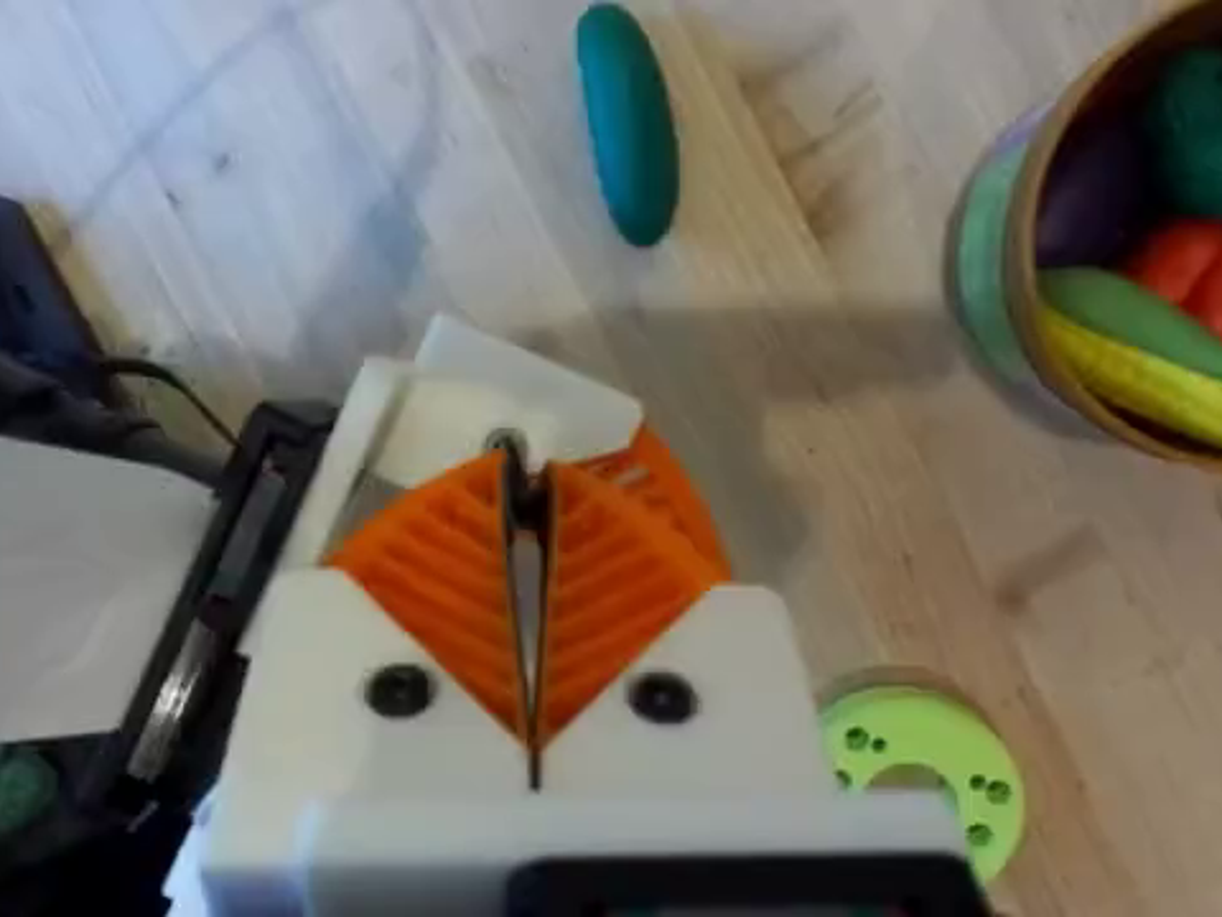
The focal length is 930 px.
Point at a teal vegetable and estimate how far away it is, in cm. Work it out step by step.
Location: (627, 115)
Endpoints: (589, 131), (671, 115)
Size in pixels = sqrt((671 - 589)**2 + (131 - 115)**2) = 84 px
Actual size ~ 3.1 cm
Distance = focal length * actual size / size in pixels = 930 * 3.1 / 84 = 34.3 cm
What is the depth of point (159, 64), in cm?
38.9
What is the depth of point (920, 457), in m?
0.371
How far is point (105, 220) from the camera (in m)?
0.400
